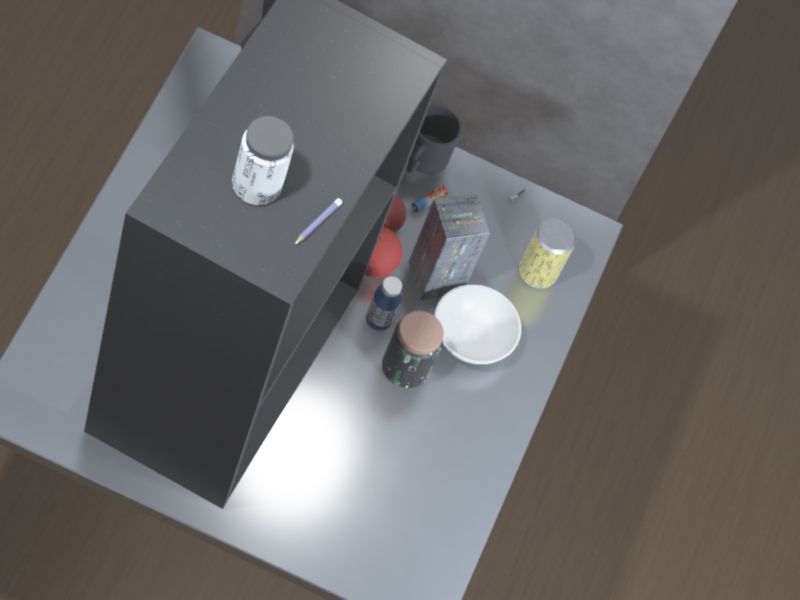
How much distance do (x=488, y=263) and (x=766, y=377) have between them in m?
1.159

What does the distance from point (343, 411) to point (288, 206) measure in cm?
67.3

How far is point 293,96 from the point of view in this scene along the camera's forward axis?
3070 millimetres

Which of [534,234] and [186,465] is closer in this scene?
[186,465]

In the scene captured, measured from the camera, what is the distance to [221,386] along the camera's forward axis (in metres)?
3.166

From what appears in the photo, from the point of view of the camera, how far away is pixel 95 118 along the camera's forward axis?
471.0cm

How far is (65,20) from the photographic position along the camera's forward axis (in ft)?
15.790

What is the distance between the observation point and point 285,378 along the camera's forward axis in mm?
3577

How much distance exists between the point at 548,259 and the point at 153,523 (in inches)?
41.40

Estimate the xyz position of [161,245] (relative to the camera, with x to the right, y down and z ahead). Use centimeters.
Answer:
(-30.7, -7.0, 295.0)

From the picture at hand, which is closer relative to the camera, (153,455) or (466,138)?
(153,455)

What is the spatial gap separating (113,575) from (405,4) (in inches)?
46.36

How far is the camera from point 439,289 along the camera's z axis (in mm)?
3695

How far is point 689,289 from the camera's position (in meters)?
4.801

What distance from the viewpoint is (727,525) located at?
14.914 ft

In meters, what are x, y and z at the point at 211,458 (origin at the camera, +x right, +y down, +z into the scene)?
(-0.276, 0.232, 3.350)

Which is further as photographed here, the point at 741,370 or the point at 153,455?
the point at 741,370

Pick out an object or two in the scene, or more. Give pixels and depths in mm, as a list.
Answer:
- jar [263, 160]: 2885 mm
- bottle [384, 304]: 3600 mm
